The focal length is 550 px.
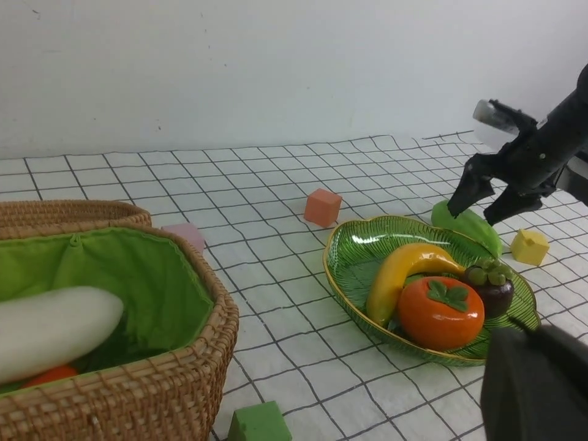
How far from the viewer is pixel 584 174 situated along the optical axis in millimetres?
1414

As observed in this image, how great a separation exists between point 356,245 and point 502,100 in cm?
75.4

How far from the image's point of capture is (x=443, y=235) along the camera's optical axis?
0.732 metres

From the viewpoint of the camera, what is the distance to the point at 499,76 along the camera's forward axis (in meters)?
1.210

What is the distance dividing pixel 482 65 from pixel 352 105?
0.333 m

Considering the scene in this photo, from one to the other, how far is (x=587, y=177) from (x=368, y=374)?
113.3cm

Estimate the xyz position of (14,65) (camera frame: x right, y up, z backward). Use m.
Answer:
(-0.345, 0.191, -0.701)

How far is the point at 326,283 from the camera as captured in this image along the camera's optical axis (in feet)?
2.162

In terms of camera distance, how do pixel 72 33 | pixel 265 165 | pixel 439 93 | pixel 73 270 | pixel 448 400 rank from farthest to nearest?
pixel 439 93, pixel 265 165, pixel 72 33, pixel 448 400, pixel 73 270

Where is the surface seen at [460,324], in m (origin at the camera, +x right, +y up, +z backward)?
(0.165, -0.103, -0.541)

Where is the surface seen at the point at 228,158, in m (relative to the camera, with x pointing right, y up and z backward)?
(-0.107, 0.102, -0.912)

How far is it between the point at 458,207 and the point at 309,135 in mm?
390

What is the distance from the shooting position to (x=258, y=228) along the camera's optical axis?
2.425 feet

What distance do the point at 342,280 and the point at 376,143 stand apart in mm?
528

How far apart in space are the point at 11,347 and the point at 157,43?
1.695 ft

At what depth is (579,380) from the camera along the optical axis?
9.3cm

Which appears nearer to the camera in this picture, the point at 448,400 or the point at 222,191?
the point at 448,400

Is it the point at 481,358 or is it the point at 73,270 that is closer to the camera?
the point at 73,270

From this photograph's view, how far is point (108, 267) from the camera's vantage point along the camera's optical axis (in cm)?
44.4

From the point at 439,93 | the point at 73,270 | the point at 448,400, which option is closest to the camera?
the point at 73,270

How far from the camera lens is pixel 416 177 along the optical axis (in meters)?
1.013

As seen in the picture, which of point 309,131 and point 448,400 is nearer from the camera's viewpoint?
point 448,400

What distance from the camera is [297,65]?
0.923 meters
